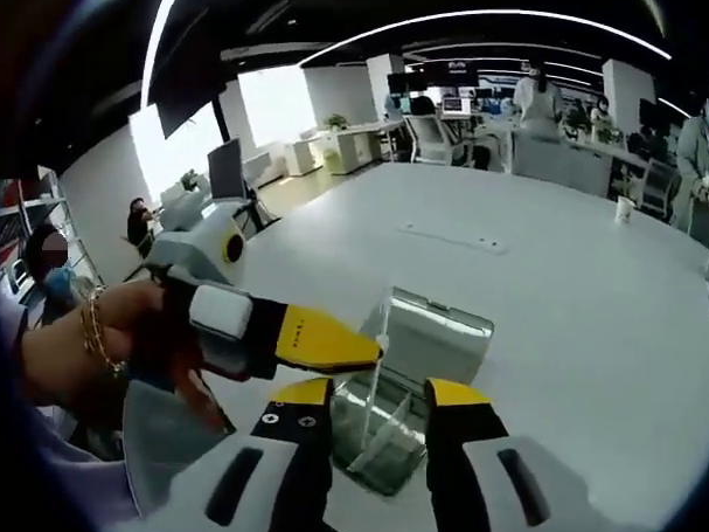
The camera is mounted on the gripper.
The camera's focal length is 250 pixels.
Query: How far away does the point at (231, 229) sit from the point where this was shot?
Result: Approx. 170 millimeters.
Query: Which is the far one, the white table seen at (550, 290) or the point at (492, 97)?
Result: The point at (492, 97).
Query: Nearer to camera: the point at (511, 260), or the point at (452, 368)?
Result: The point at (452, 368).
Query: Can you tell how far the point at (238, 409) is from the camera?
Result: Approx. 315 millimeters.
Query: Determine whether the point at (497, 240) is located at a distance greater than 1300 millimeters from the camera.
Result: No.
Query: What's the distance from my viewpoint to the point at (159, 239)?
Result: Approx. 140 millimeters.
Query: Judging from the image, how far is the point at (238, 409) from the white table seen at (550, 290)?
Result: Approx. 592 millimeters.
